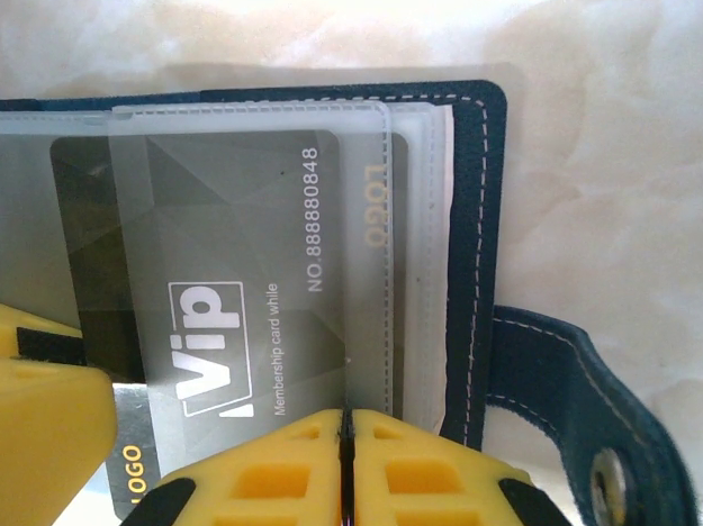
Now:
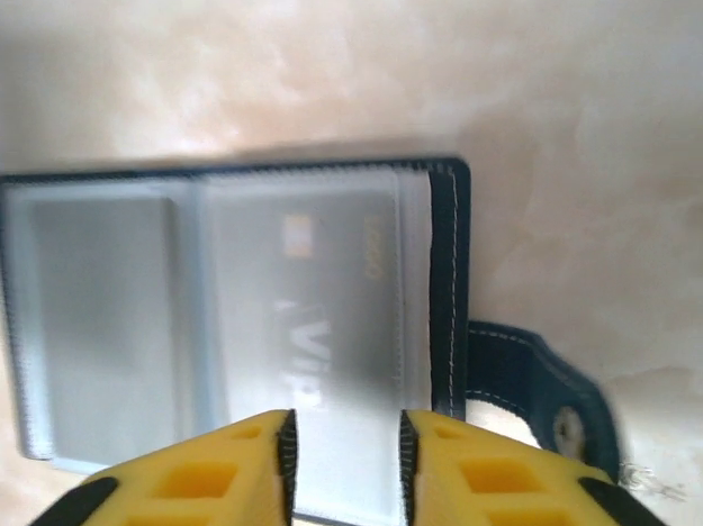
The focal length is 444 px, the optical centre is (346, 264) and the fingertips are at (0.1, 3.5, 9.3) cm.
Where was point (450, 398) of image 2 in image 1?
[467, 399]
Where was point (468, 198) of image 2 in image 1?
[502, 141]
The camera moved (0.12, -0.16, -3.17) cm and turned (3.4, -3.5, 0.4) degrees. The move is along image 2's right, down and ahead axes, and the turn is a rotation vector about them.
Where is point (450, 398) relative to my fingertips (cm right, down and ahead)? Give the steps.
In image 1: (467, 399)
Lens distortion: small
Corrected for the turn = (467, 399) rotated by (-3.4, 3.5, -0.4) degrees = (501, 430)
Disparity in x = 501 − 450 = 51 px
Pixels from centre = 501 − 346 = 155 px
Depth = (focal length × move right − pixels from centre × move ahead) ÷ disparity = (444 × 0.12 − 155 × (-3.17)) ÷ 51 = (53.28 − (-491.35)) ÷ 51 = 544.63 ÷ 51 = 10.7 cm
Right of the camera = (x − centre x) × depth ÷ focal length = (450 − 346) × 10.7 ÷ 444 = 2.5 cm
Down from the camera = (y − centre y) × depth ÷ focal length = (398 − 264) × 10.7 ÷ 444 = 3.2 cm
Offset = (right, down, depth) − fingertips = (2.5, 3.2, 10.7) − (0.1, 3.5, 9.3) = (2.4, -0.3, 1.4) cm
If I closed now, would that point be between the fingertips? maybe
